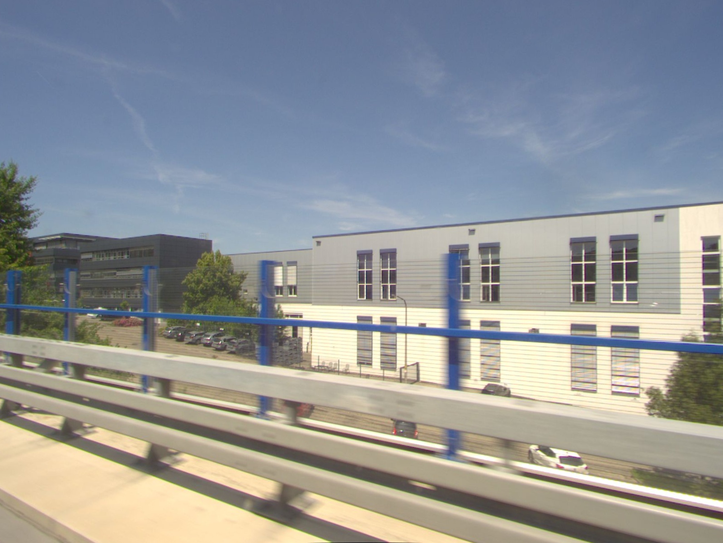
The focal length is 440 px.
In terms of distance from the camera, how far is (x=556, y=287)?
38.5m

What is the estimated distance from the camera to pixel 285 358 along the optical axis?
183 feet

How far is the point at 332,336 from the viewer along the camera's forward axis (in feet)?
169

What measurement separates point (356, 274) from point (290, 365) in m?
12.0

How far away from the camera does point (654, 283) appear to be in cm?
3456

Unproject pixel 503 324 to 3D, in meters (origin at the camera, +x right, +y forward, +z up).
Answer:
(13.08, 40.83, -4.70)

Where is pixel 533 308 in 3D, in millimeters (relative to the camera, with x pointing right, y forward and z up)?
(15357, 39453, -3192)

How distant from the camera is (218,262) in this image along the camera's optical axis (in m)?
67.1

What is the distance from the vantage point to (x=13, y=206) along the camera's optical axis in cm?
2352

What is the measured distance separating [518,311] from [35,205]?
3664 centimetres

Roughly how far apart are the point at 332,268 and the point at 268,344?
47686 mm

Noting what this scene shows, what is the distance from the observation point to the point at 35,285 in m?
21.9

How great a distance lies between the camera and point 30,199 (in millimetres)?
24935

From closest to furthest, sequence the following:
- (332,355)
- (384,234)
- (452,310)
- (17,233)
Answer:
(452,310) < (17,233) < (384,234) < (332,355)

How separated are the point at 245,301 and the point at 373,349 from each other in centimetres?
2717

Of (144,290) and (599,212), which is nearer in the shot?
(144,290)

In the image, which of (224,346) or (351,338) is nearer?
(351,338)

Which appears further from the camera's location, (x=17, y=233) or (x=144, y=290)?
(x=17, y=233)

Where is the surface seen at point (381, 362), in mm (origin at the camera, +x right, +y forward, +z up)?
(2173, 47861, -9461)

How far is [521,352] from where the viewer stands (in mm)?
39875

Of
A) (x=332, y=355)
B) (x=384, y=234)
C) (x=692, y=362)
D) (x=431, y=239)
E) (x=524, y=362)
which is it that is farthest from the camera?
(x=332, y=355)

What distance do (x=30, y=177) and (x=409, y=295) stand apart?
32689mm

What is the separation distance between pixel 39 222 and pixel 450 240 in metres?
33.0
